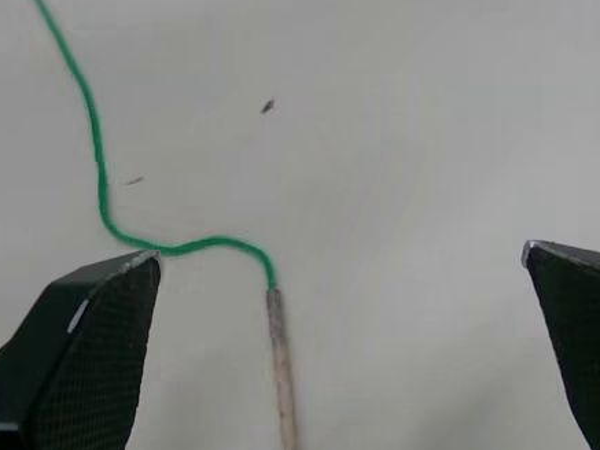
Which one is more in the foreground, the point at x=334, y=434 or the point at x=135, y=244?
point at x=334, y=434

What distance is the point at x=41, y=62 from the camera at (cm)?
20.5

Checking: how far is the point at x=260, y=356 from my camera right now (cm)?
15.5

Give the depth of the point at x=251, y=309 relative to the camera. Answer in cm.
16.3

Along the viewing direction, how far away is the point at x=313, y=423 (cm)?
14.4

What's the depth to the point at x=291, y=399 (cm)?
14.8

